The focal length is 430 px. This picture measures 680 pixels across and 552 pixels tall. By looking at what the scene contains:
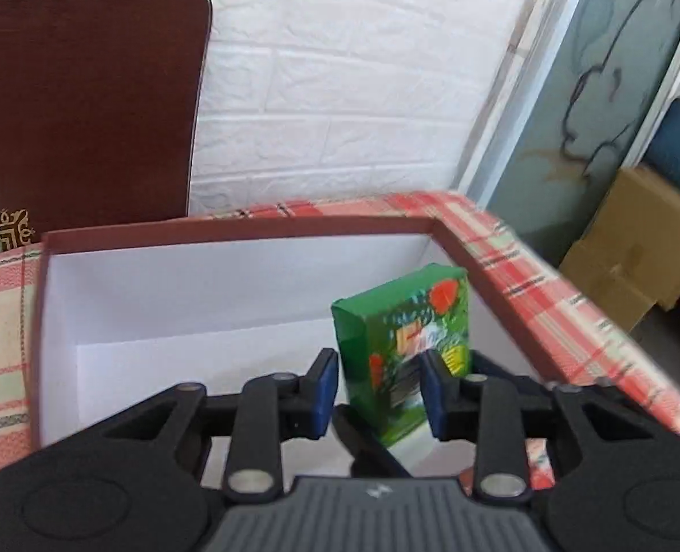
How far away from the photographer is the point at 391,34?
443 millimetres

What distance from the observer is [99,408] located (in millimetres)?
235

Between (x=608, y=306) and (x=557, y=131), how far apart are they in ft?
1.931

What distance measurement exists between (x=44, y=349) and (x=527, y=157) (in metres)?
0.838

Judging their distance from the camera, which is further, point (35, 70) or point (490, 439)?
point (35, 70)

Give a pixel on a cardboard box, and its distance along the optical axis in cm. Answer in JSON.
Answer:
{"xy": [644, 247], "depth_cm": 98.1}

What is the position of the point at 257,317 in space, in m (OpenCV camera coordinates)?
(-0.062, 0.031, 0.318)

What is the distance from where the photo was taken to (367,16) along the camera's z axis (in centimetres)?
40.8

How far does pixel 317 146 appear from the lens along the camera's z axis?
0.498 m

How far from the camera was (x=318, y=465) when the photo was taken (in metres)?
0.244

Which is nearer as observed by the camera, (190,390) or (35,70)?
(190,390)

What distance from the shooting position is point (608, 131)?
3.147 feet

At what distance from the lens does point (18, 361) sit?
23.7 cm

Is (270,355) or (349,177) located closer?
(270,355)

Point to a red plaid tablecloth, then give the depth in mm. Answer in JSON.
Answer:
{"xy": [535, 281], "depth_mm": 482}

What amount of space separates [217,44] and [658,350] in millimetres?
1744

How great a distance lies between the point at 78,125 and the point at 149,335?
18.7 cm

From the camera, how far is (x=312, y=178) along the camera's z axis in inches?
20.75

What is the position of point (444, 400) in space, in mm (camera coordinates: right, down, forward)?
(26, 32, 102)
